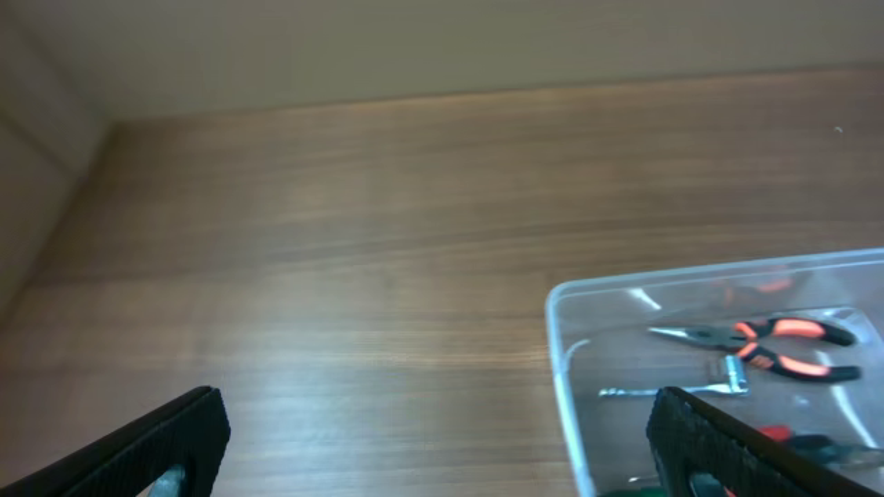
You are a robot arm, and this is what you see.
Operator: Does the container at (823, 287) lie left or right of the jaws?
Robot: For the container, it's right.
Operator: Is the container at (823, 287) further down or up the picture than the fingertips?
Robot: In the picture, the container at (823, 287) appears further up.
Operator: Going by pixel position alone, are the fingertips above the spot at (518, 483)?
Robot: Yes.
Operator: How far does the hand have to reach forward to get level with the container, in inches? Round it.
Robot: Approximately 10 in.
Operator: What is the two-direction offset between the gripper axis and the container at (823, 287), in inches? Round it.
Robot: It's 13 in to the right and 5 in down.
